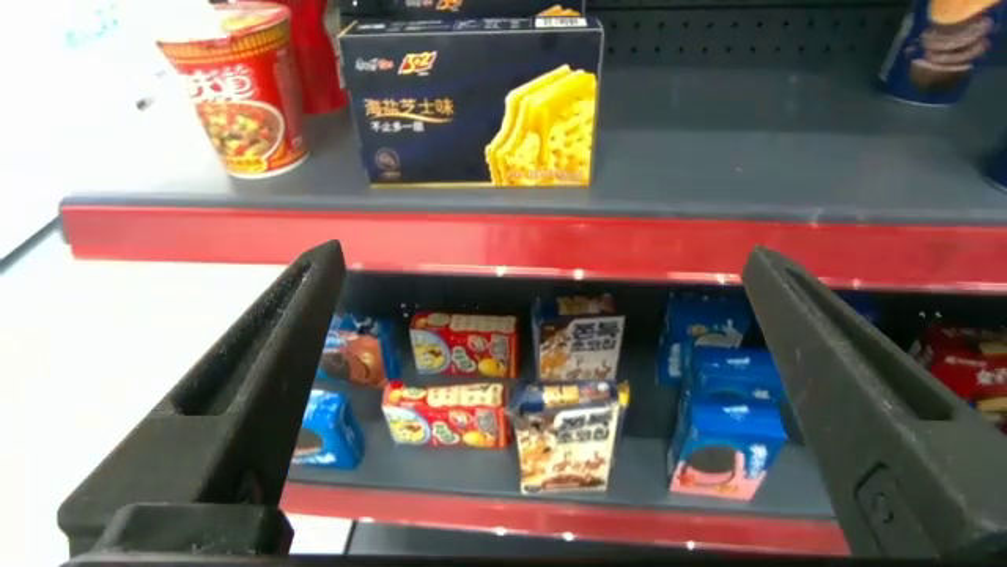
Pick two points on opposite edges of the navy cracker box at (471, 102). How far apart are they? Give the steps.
Physical size ~ 15.8 cm
Edge pixels: (352, 103), (597, 101)
Apparent size = sqrt((597 - 352)**2 + (103 - 101)**2) = 245 px
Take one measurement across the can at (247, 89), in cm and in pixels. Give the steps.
Physical size ~ 7.5 cm
Edge pixels: (199, 116), (293, 65)
Apparent size = sqrt((293 - 199)**2 + (116 - 65)**2) = 107 px
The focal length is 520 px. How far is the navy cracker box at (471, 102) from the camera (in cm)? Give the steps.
Depth = focal length * physical size / apparent size = 520 * 15.8 / 245 = 33.5 cm
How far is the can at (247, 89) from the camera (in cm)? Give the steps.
Depth = focal length * physical size / apparent size = 520 * 7.5 / 107 = 36.4 cm
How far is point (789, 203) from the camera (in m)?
0.341
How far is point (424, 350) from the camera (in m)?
0.723
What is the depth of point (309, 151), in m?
0.418
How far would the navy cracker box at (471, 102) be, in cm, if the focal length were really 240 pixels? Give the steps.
Depth = focal length * physical size / apparent size = 240 * 15.8 / 245 = 15.5 cm
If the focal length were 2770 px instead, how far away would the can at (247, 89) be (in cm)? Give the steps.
Depth = focal length * physical size / apparent size = 2770 * 7.5 / 107 = 194.2 cm
